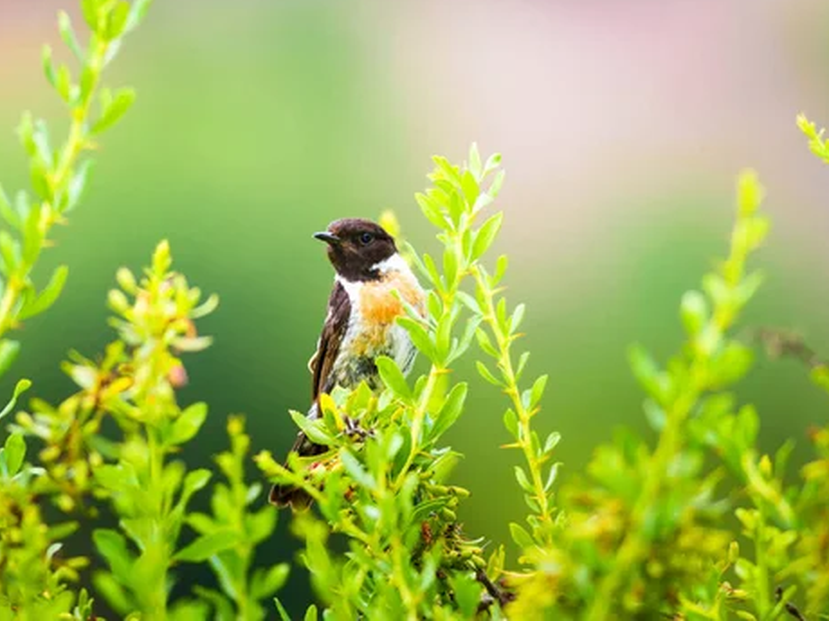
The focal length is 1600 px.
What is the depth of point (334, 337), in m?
0.669
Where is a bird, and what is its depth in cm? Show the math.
Position in the image: (355, 323)
Opposite edges: (298, 506), (384, 233)
Apparent span = sqrt((384 - 298)^2 + (506 - 233)^2) = 286 px
Real span ≈ 12.0 cm
Depth = focal length * real span / apparent span = 1600 * 12.0 / 286 = 67.1 cm
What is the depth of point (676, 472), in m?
0.320
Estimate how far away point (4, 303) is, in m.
0.339
